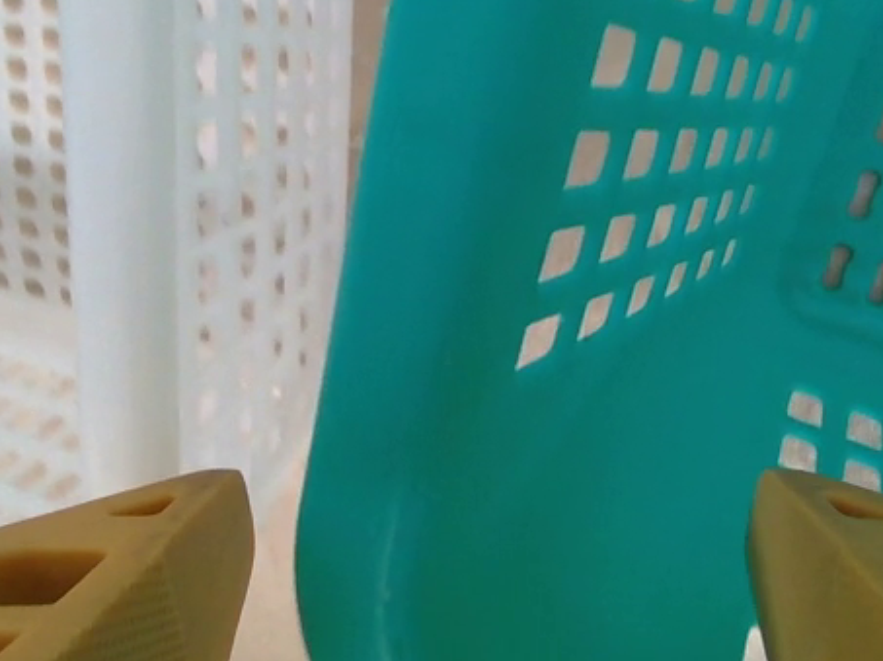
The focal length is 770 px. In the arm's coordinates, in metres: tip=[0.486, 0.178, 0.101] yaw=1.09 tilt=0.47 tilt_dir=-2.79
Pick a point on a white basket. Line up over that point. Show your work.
White basket: at (106, 285)
Going straight down, the gripper lands at: (634, 326)
Offset right in the picture ≈ -0.037 m
Offset up in the picture ≈ 0.029 m
Picture right, in the arm's axes = (cos(yaw), sin(yaw)) = (cos(1.09), sin(1.09)) = (0.462, 0.887)
Picture up, in the arm's axes = (-sin(yaw), cos(yaw)) = (-0.887, 0.462)
Move = offset right × picture right + offset up × picture up = -0.037 × (0.462, 0.887) + 0.029 × (-0.887, 0.462) = (-0.043, -0.019) m
Target = tip + move = (0.486, 0.178) + (-0.043, -0.019) = (0.443, 0.159) m
Length of the move = √((-0.043)² + (-0.019)²) = 0.047 m
Already lined up (within 0.02 m)? 0.047 ≥ 0.02, so no
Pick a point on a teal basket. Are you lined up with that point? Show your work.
Teal basket: at (870, 197)
Going straight down, the gripper lands at: (634, 326)
Offset right in the picture ≈ 0.046 m
Offset up in the picture ≈ 0.031 m
Picture right, in the arm's axes = (cos(yaw), sin(yaw)) = (cos(1.09), sin(1.09)) = (0.462, 0.887)
Picture up, in the arm's axes = (-sin(yaw), cos(yaw)) = (-0.887, 0.462)
Move = offset right × picture right + offset up × picture up = 0.046 × (0.462, 0.887) + 0.031 × (-0.887, 0.462) = (-0.006, 0.055) m
Target = tip + move = (0.486, 0.178) + (-0.006, 0.055) = (0.480, 0.233) m
Length of the move = √((-0.006)² + 0.055²) = 0.055 m
Lined up (within 0.02 m)? 0.055 ≥ 0.02, so no
